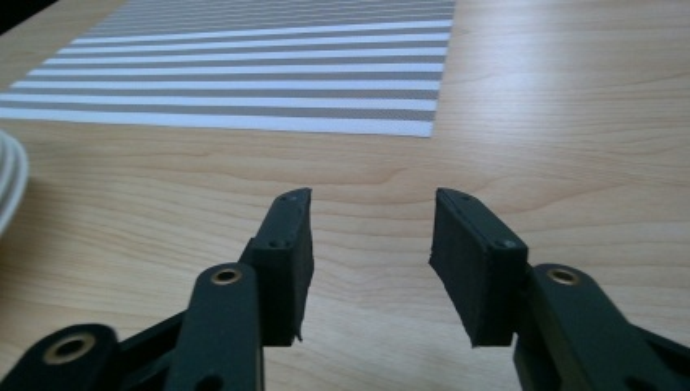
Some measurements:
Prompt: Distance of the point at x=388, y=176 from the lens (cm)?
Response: 20.5 cm

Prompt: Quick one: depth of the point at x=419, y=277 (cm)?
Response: 16.3 cm

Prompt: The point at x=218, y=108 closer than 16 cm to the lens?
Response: No

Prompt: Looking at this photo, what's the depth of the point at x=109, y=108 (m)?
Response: 0.314 m

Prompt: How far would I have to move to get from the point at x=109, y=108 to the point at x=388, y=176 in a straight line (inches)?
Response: 10.5 in

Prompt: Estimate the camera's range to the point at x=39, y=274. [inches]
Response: 8.1 in

